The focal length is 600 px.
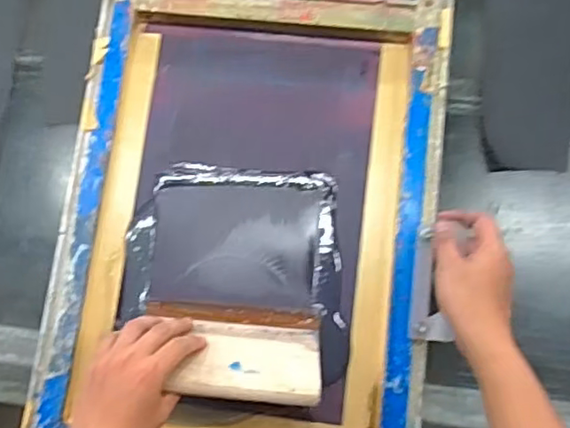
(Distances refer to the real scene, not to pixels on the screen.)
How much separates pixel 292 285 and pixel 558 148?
32.3 centimetres

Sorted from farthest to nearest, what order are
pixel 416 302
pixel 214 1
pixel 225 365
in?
pixel 214 1 > pixel 416 302 > pixel 225 365

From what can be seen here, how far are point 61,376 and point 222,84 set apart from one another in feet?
1.222

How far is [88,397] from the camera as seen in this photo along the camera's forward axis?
0.490 meters

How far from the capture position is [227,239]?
65.9 cm

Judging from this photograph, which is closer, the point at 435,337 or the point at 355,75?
the point at 435,337

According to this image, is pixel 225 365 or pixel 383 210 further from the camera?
pixel 383 210

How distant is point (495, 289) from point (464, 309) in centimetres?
3.3

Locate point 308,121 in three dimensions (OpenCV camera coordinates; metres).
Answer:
(0.025, -0.105, 0.692)

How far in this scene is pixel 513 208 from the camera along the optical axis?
680 mm

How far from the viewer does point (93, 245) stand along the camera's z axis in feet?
2.067

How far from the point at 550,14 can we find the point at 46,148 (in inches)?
23.12

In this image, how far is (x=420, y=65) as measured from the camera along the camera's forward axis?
67.4cm

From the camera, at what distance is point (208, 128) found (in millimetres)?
691

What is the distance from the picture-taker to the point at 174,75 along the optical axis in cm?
69.6

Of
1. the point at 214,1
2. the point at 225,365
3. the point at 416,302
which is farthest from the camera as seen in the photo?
the point at 214,1

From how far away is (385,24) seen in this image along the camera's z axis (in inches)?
27.24

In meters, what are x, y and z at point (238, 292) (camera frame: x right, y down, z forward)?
(-0.052, 0.086, 0.647)

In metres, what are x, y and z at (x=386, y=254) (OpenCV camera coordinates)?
(0.105, 0.043, 0.648)

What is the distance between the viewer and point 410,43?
687 millimetres

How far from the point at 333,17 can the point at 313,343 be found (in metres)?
0.361

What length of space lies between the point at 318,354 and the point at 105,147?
1.045ft

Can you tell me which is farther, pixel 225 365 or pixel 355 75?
pixel 355 75
